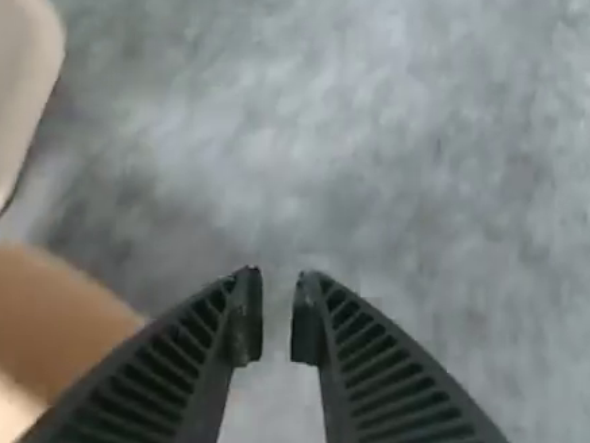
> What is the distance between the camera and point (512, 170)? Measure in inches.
around 7.3in
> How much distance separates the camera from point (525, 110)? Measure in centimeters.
around 18.7cm
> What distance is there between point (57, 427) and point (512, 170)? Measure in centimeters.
around 14.8cm
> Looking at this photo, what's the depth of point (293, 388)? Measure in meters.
around 0.178m
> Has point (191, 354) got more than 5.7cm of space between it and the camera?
yep
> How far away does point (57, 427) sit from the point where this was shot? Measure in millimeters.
around 85mm
